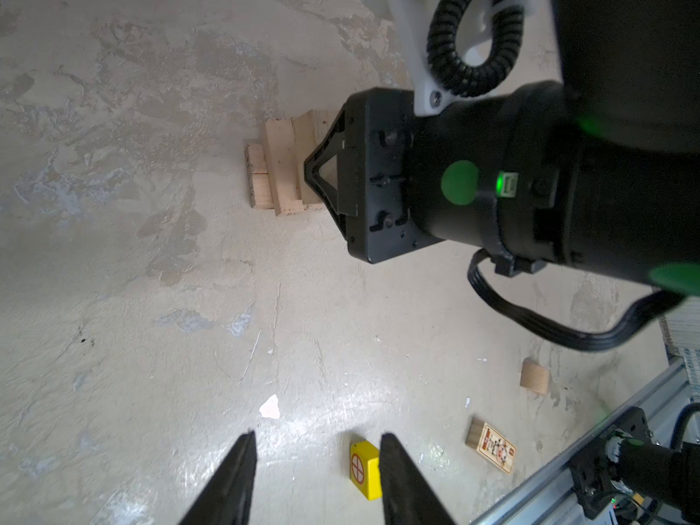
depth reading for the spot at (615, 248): 8.8cm
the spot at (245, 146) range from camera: 24.9cm
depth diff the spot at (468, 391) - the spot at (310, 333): 9.0cm
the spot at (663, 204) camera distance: 7.9cm
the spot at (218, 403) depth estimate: 22.0cm
